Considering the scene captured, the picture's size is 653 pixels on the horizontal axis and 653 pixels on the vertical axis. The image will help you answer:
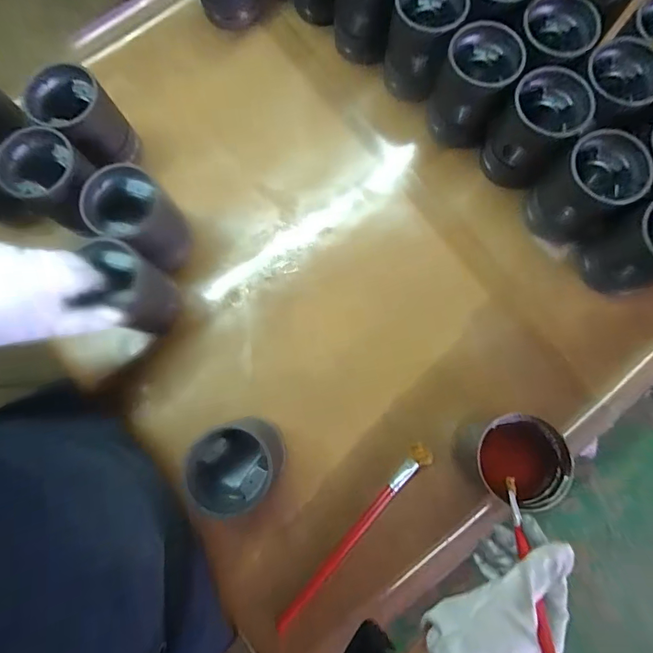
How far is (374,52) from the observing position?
554 mm

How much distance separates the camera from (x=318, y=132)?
0.557 meters

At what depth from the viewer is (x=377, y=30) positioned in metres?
0.525

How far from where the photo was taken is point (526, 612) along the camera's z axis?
0.906 feet

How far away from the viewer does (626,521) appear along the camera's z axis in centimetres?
179.6

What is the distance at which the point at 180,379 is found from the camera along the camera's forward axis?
0.478m

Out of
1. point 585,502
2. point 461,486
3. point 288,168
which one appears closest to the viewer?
point 461,486

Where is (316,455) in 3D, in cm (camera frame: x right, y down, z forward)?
(-1.4, 17.0, 48.5)

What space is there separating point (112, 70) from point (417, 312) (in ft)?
1.991

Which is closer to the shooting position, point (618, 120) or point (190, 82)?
point (618, 120)

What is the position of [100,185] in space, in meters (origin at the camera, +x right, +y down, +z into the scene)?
(-0.267, -0.166, 0.436)

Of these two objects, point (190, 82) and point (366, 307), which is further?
point (190, 82)

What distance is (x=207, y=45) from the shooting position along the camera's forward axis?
22.74 inches

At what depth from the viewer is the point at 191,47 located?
579 mm

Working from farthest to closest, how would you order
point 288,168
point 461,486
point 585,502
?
point 585,502, point 288,168, point 461,486

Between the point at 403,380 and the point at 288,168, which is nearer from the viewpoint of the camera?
the point at 403,380

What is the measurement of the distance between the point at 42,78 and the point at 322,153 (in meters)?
0.364

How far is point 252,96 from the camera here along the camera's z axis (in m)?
0.562

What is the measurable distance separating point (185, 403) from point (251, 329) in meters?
0.127

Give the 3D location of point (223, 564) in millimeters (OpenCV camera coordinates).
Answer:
(-131, 302, 468)

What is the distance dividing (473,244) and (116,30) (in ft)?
2.100

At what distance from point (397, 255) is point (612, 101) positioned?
0.308 m

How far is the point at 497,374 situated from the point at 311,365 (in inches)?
9.53
